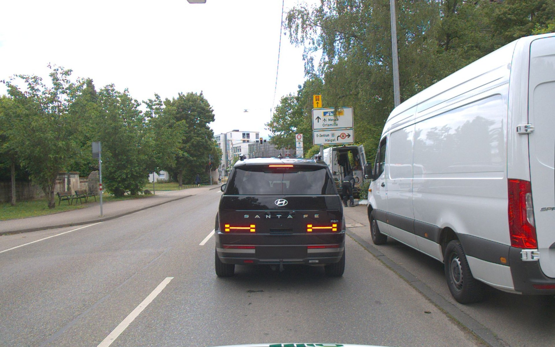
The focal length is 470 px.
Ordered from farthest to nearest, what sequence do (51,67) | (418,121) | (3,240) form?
(51,67), (3,240), (418,121)

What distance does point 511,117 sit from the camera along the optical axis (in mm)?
4183

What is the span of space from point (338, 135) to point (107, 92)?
16477 mm

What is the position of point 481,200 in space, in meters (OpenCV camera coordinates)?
(2.02, 0.29, 4.73)

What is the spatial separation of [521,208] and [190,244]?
285 inches

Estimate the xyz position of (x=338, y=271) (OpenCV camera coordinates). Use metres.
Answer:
(0.79, 1.34, 6.52)

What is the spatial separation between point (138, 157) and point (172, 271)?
26821 mm

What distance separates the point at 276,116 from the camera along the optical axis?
206 feet

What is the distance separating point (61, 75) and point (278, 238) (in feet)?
62.8

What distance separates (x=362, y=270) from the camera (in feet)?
24.1

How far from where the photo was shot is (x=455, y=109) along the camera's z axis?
5.47 meters

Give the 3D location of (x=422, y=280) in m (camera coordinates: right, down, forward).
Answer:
(1.96, 1.46, 6.51)

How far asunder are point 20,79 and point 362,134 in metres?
16.4

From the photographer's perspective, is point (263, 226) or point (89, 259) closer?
point (263, 226)

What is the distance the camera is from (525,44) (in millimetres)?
4108

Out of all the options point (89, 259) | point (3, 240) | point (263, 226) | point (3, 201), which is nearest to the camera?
point (263, 226)

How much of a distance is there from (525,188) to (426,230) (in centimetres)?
258

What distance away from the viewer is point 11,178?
1125 inches

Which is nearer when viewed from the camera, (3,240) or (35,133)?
(3,240)

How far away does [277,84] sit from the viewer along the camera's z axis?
26243 mm

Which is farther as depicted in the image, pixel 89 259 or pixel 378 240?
pixel 378 240

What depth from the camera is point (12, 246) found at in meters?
11.8

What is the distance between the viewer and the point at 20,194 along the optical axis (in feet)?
101
